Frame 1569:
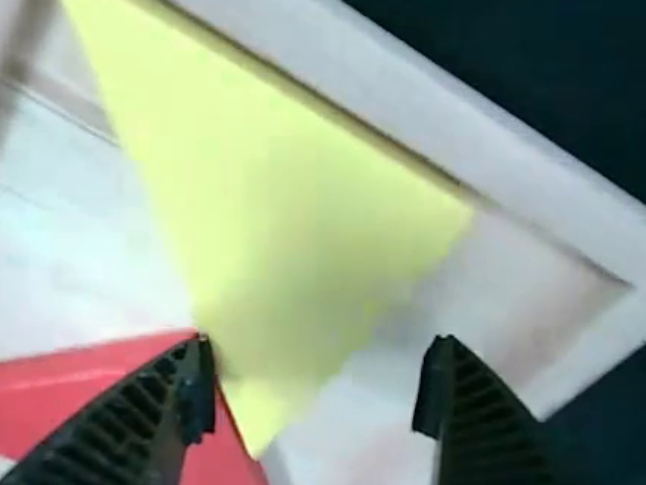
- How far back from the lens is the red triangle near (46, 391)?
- 0.137 metres
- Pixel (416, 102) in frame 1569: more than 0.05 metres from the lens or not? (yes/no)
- Yes
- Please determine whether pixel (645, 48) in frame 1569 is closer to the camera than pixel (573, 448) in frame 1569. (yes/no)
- Yes
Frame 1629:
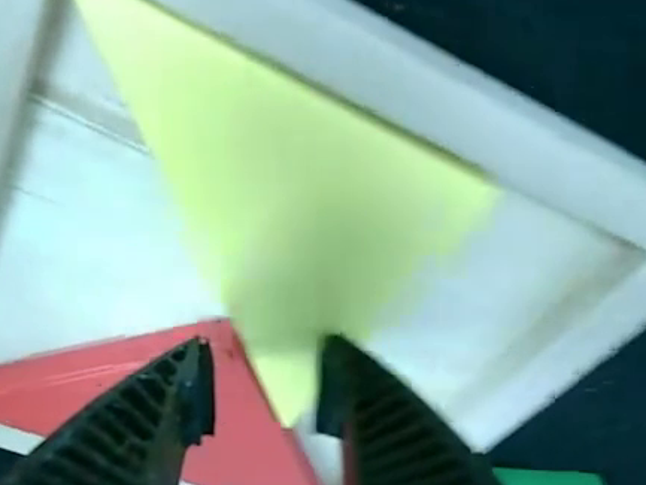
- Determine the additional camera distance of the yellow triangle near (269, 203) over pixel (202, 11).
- 0.022 metres
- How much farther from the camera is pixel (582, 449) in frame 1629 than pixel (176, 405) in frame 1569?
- 0.051 metres
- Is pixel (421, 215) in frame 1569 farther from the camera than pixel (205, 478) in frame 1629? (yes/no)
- No
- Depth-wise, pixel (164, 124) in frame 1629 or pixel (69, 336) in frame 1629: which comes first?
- Pixel (164, 124) in frame 1629
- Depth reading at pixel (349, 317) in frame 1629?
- 0.135 metres
